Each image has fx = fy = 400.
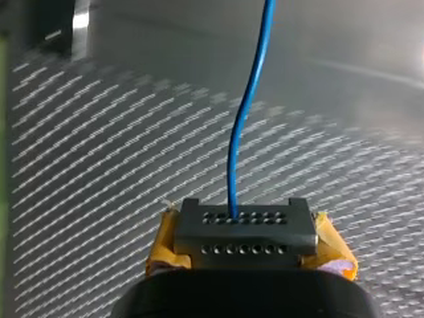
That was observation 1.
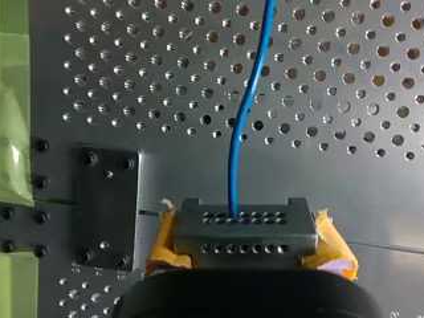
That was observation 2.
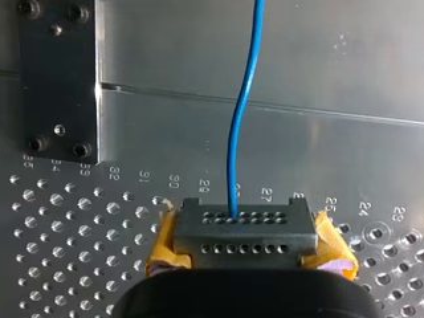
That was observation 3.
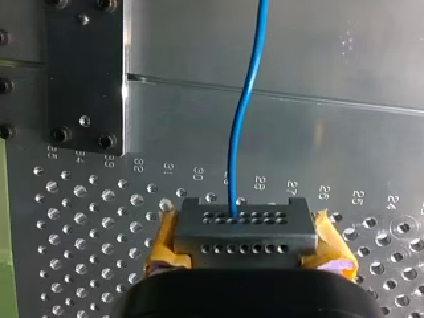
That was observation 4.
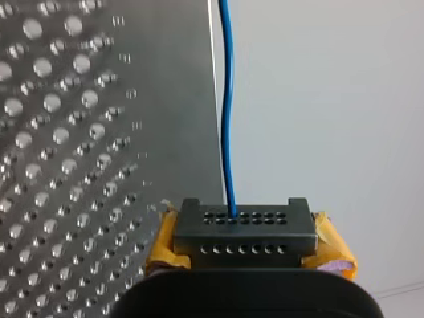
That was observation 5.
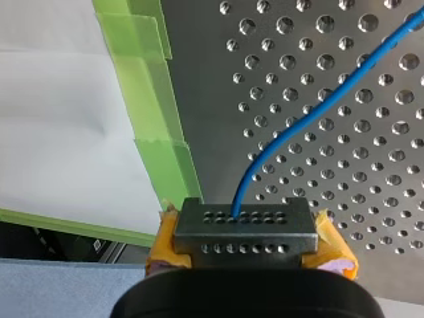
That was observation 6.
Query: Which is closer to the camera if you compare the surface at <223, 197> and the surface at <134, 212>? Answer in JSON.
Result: {"result": "surface at <223, 197>"}
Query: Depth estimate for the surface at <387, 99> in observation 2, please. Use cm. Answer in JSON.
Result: {"result_cm": 27.6}
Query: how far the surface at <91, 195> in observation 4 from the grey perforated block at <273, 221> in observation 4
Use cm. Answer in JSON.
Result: {"result_cm": 19.2}
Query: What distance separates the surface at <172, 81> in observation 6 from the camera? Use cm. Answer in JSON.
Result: {"result_cm": 25.6}
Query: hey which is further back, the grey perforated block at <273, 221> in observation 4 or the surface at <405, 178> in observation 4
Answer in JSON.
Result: {"result": "surface at <405, 178> in observation 4"}
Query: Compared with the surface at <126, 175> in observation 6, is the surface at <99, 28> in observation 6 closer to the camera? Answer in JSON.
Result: {"result": true}
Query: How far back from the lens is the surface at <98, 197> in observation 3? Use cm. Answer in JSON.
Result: {"result_cm": 27.2}
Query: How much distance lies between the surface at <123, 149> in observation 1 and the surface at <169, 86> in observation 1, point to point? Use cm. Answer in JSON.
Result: {"result_cm": 8.9}
